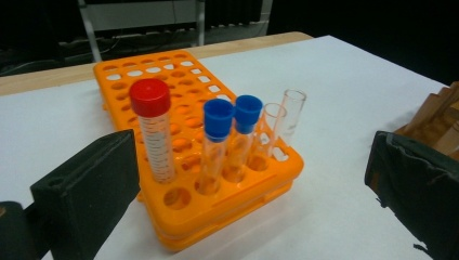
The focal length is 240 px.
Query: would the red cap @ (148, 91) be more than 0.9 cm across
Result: Yes.
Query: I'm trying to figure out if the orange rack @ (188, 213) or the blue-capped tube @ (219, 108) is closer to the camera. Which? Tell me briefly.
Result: Going with the blue-capped tube.
